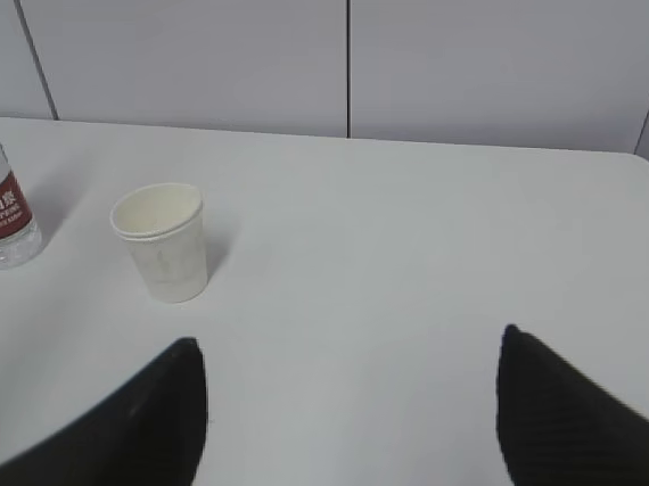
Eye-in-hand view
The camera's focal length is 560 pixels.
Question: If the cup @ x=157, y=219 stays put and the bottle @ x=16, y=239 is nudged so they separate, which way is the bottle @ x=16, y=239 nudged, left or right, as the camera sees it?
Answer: left

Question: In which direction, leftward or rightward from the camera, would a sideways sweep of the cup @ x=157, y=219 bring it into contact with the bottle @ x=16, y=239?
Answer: leftward

